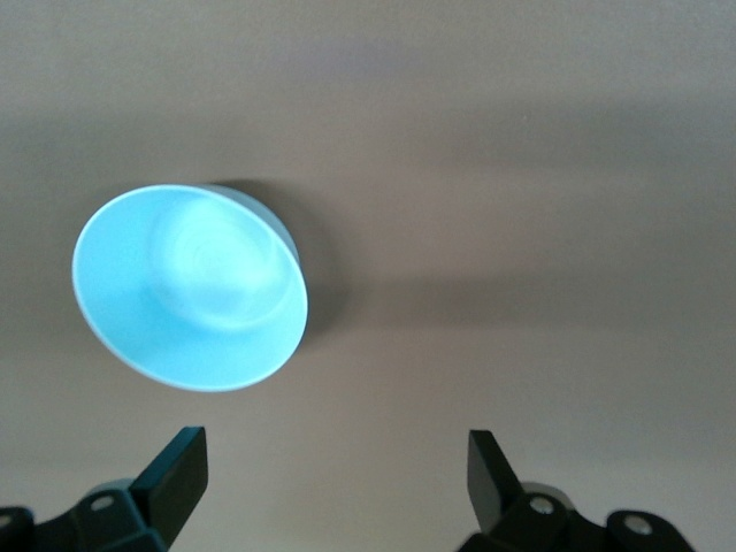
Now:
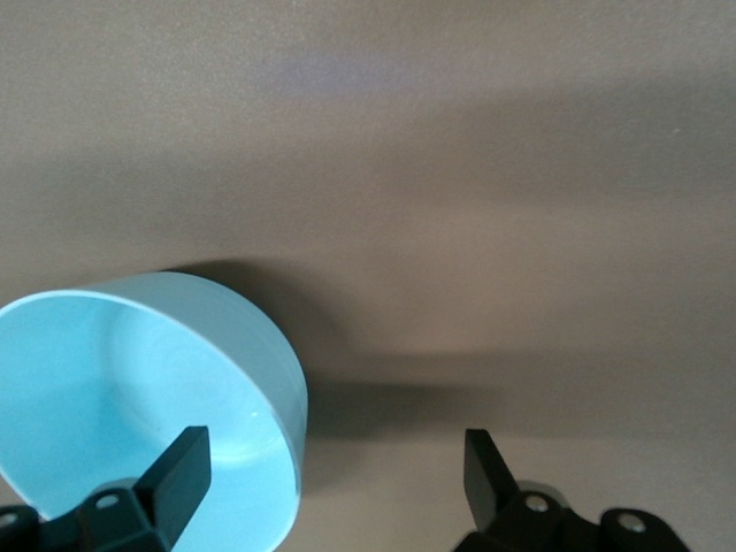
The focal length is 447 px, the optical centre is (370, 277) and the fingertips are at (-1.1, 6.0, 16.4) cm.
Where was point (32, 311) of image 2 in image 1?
[113, 212]
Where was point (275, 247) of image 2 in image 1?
[288, 174]
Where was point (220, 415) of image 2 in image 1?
[234, 294]
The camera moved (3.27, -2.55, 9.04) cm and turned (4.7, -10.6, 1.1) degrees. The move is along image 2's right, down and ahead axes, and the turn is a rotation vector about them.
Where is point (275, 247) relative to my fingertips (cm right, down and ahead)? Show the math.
Same point in image 1: (288, 174)
Lens distortion: small
With the camera's turn undone = (288, 174) rotated by (-4.7, 10.6, -1.1) degrees = (371, 214)
Shift in x = 371 − 275 = 96 px
Pixels from centre = 371 − 370 = 1 px
Depth = (focal length × move right − pixels from centre × move ahead) / shift = (447 × 3.27 − 1 × 9.04) / 96 = (1461.69 − 9.04) / 96 = 1452.65 / 96 = 15.1 cm
Right of the camera = (x − centre x) × depth / focal length = (275 − 370) × 15.1 / 447 = -3.2 cm
Down from the camera = (y − centre y) × depth / focal length = (247 − 277) × 15.1 / 447 = -1.0 cm
From the fingertips = (right, down, depth) − fingertips = (-3.2, -1.0, 15.1) − (-1.1, 6.0, 16.4) = (-2.1, -7.0, -1.3) cm
Between the fingers? no
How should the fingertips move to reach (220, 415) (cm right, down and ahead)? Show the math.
Same point in image 1: (234, 294)
Lens distortion: small
With the camera's turn undone = (234, 294) rotated by (-4.7, 10.6, -1.1) degrees = (321, 331)
Shift in x = 321 − 220 = 101 px
Pixels from centre = 321 − 370 = -49 px
Depth = (focal length × move right − pixels from centre × move ahead) / shift = (447 × 3.27 − (-49) × 9.04) / 101 = (1461.69 − (-442.96)) / 101 = 1904.65 / 101 = 18.9 cm
Right of the camera = (x − centre x) × depth / focal length = (220 − 370) × 18.9 / 447 = -6.3 cm
Down from the camera = (y − centre y) × depth / focal length = (415 − 277) × 18.9 / 447 = 5.8 cm
From the fingertips = (right, down, depth) − fingertips = (-6.3, 5.8, 18.9) − (-1.1, 6.0, 16.4) = (-5.2, -0.2, 2.5) cm
Between the fingers? no
